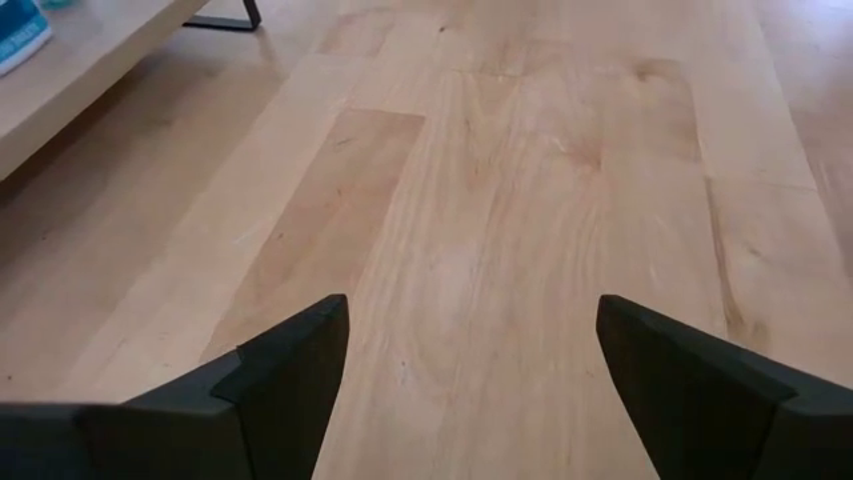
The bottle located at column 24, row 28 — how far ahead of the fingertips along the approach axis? 129 millimeters.
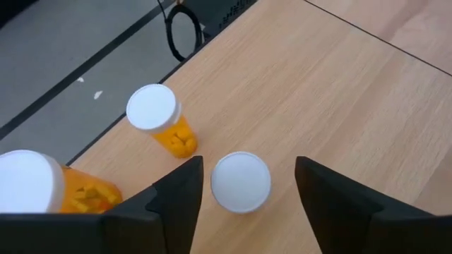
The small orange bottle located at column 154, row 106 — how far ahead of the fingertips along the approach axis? 12 millimeters.
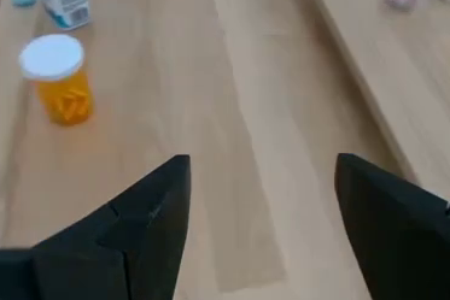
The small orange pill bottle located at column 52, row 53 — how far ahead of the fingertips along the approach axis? 189 millimeters.
